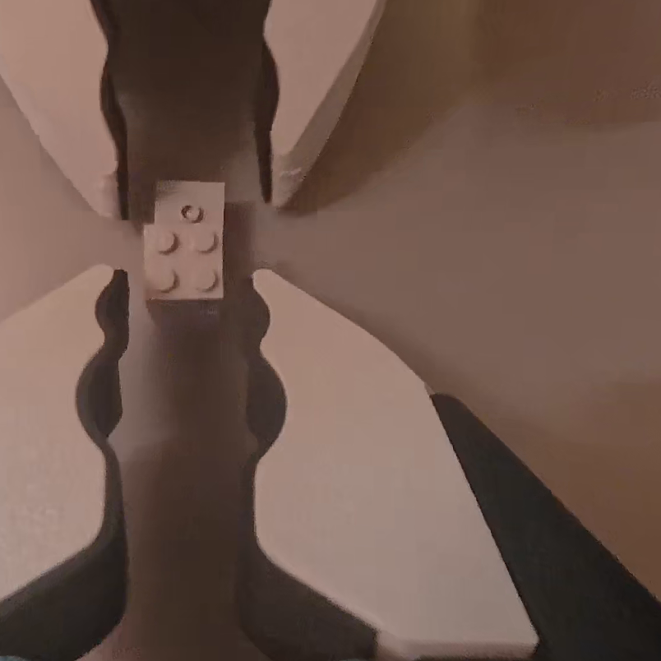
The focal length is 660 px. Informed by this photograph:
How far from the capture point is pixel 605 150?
0.185m

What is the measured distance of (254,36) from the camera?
6.79 inches

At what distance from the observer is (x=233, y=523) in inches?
6.09

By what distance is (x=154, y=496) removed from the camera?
15.2 centimetres

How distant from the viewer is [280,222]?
167 mm

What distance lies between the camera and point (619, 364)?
0.582 ft

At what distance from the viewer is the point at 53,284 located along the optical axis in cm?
15.4

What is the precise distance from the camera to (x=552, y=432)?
0.172m
